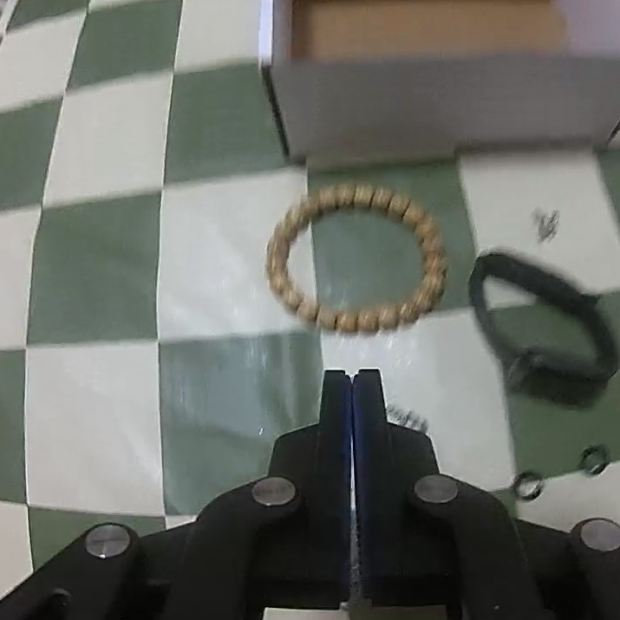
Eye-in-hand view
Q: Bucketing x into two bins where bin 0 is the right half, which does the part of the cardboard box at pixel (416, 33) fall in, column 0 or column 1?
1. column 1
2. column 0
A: 2
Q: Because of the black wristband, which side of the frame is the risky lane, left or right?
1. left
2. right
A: 2
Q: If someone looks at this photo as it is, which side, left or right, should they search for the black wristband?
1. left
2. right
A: 2
